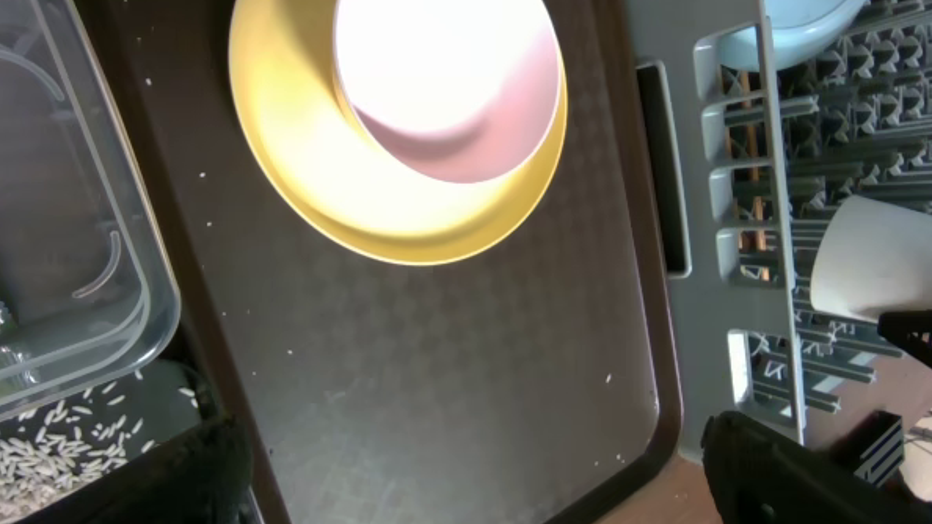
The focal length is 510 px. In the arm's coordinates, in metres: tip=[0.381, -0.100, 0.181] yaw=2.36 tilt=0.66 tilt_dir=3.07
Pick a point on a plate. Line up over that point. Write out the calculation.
Plate: at (410, 218)
Spot straight below the gripper: (285, 310)
Gap right in the image ≈ 0.065 m
Gap up in the image ≈ 0.048 m
Image right, in the arm's axes = (cos(yaw), sin(yaw)) = (cos(2.36), sin(2.36)) = (-0.710, 0.704)
Image up, in the arm's axes = (-sin(yaw), cos(yaw)) = (-0.704, -0.710)
Move = gap right × image right + gap up × image up = 0.065 × (-0.710, 0.704) + 0.048 × (-0.704, -0.710) = (-0.080, 0.012) m
Target = tip + move = (0.381, -0.100) + (-0.080, 0.012) = (0.301, -0.088) m
Distance to move = √((-0.080)² + 0.012²) = 0.081 m
Lined up before moving (within 0.02 m)? 0.081 ≥ 0.02, so no
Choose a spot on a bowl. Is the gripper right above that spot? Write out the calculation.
Bowl: at (447, 63)
Spot straight below the gripper: (285, 310)
Gap right in the image ≈ 0.086 m
Gap up in the image ≈ 0.135 m
Image right, in the arm's axes = (cos(yaw), sin(yaw)) = (cos(2.36), sin(2.36)) = (-0.710, 0.704)
Image up, in the arm's axes = (-sin(yaw), cos(yaw)) = (-0.704, -0.710)
Move = gap right × image right + gap up × image up = 0.086 × (-0.710, 0.704) + 0.135 × (-0.704, -0.710) = (-0.156, -0.035) m
Target = tip + move = (0.381, -0.100) + (-0.156, -0.035) = (0.225, -0.135) m
Distance to move = √((-0.156)² + (-0.035)²) = 0.160 m
Lined up (within 0.02 m)? 0.160 ≥ 0.02, so no
